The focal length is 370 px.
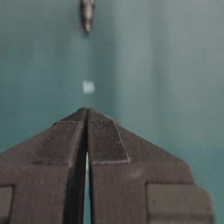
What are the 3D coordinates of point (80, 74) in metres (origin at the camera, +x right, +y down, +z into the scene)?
(-0.036, -0.043, 0.428)

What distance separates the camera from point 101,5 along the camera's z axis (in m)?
0.483

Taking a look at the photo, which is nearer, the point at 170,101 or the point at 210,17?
the point at 170,101

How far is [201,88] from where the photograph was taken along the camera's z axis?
431 mm

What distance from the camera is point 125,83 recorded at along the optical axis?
42.8cm

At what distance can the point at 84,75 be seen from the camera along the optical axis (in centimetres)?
42.8

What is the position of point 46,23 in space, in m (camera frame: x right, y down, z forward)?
(-0.082, -0.112, 0.462)

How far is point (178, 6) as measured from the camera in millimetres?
491

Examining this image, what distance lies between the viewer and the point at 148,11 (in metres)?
0.484

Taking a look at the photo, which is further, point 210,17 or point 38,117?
point 210,17

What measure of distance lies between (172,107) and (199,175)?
0.267 ft

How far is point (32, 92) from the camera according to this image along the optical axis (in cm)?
41.3

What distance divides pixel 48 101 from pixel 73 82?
0.037 m

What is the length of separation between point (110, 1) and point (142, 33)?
0.217 feet

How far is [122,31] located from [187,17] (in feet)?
0.295

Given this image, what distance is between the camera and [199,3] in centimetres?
49.7
